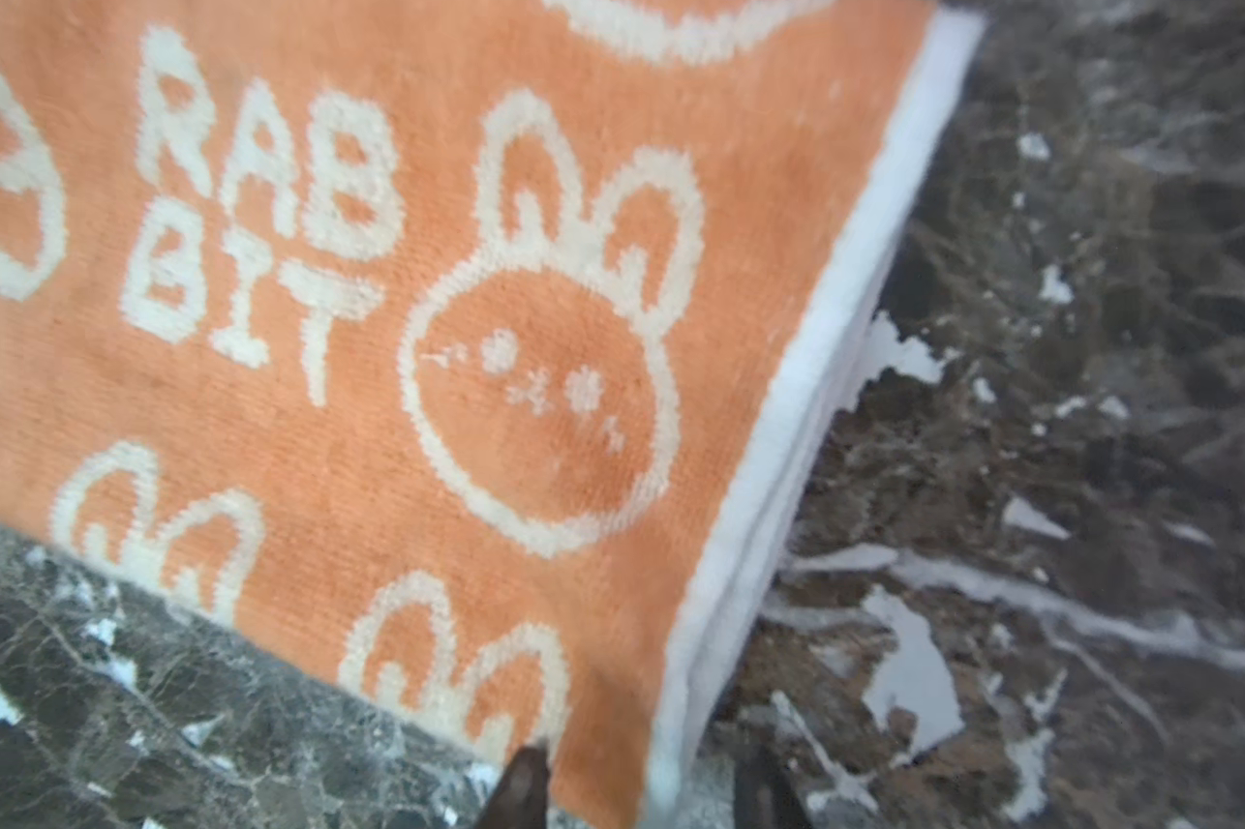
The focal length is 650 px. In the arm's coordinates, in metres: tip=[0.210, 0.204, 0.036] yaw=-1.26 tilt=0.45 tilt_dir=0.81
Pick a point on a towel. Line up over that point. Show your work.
Towel: at (310, 203)
Going straight down, the gripper lands at: (640, 757)
Gap right in the image ≈ -0.055 m
Gap up in the image ≈ 0.082 m
Image right, in the arm's axes = (cos(yaw), sin(yaw)) = (cos(-1.26), sin(-1.26)) = (0.306, -0.952)
Image up, in the arm's axes = (-sin(yaw), cos(yaw)) = (0.952, 0.306)
Move = gap right × image right + gap up × image up = -0.055 × (0.306, -0.952) + 0.082 × (0.952, 0.306) = (0.061, 0.077) m
Target = tip + move = (0.210, 0.204) + (0.061, 0.077) = (0.271, 0.281) m
Distance to move = √(0.061² + 0.077²) = 0.098 m
Already lined up (within 0.02 m)? 0.098 ≥ 0.02, so no
